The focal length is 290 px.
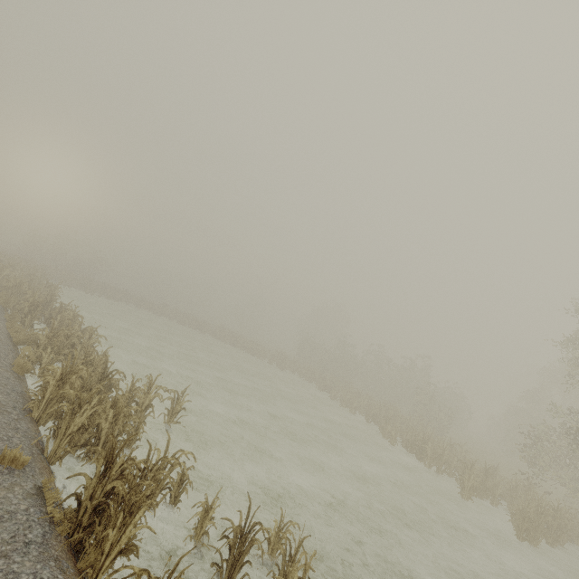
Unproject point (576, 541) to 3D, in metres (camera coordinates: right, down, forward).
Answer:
(12.79, 11.22, 12.89)

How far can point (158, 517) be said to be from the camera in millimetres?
6105

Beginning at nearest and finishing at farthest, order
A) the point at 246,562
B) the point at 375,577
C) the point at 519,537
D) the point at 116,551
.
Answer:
the point at 116,551 → the point at 246,562 → the point at 375,577 → the point at 519,537

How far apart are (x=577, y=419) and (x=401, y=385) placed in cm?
2376

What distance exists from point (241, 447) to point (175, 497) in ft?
17.1

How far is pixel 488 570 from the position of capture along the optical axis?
340 inches

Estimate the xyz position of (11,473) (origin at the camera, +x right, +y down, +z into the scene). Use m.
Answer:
(-4.34, 2.87, 4.52)

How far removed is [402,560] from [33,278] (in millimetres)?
26873

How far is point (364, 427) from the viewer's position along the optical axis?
21734 mm

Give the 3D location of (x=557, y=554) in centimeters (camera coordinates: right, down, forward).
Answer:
(1076, 1061, 1161)

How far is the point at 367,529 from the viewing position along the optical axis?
8516 millimetres

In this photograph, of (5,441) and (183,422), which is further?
(183,422)

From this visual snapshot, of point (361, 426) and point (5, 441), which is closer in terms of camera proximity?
point (5, 441)

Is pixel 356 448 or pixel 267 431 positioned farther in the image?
pixel 356 448

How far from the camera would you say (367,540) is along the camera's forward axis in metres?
8.00

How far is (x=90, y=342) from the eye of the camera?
1226 centimetres

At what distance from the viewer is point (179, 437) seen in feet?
32.3

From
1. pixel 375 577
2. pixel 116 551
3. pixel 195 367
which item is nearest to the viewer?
pixel 116 551
